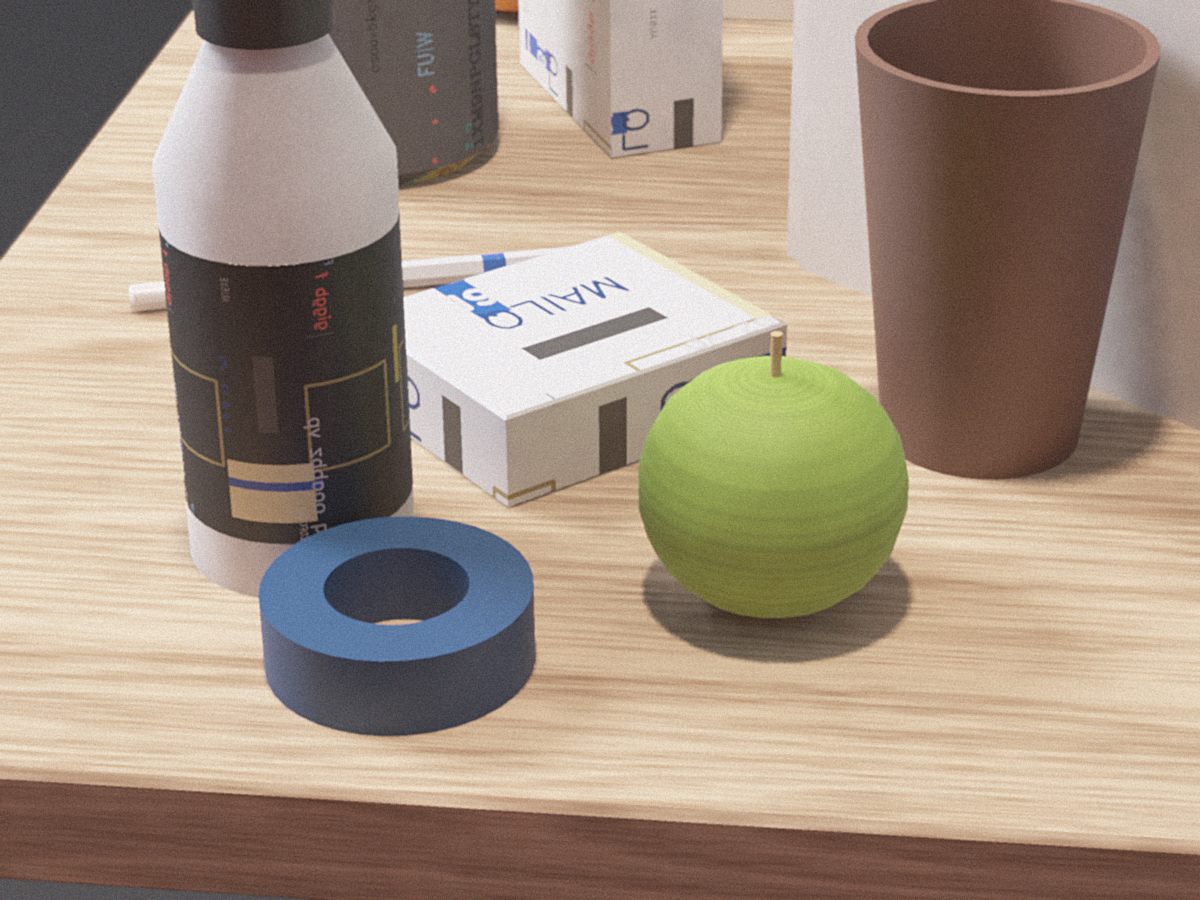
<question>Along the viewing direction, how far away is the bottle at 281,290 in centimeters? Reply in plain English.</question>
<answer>That's 55.7 cm.</answer>
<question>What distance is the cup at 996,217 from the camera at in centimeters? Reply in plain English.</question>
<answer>It's 60.0 cm away.</answer>
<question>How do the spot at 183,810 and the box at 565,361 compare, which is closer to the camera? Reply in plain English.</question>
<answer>The spot at 183,810 sits closer.</answer>
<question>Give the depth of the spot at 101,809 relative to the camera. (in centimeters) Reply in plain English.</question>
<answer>Approximately 53.9 cm.</answer>
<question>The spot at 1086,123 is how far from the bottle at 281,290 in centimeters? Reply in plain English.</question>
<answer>About 18.7 cm, straight-line.</answer>
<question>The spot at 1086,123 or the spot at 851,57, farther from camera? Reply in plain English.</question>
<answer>The more distant is the spot at 851,57.</answer>
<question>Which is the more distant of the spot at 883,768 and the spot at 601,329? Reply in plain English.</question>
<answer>That's the spot at 601,329.</answer>
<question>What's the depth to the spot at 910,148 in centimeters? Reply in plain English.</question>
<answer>It's roughly 60.0 cm from the lens.</answer>
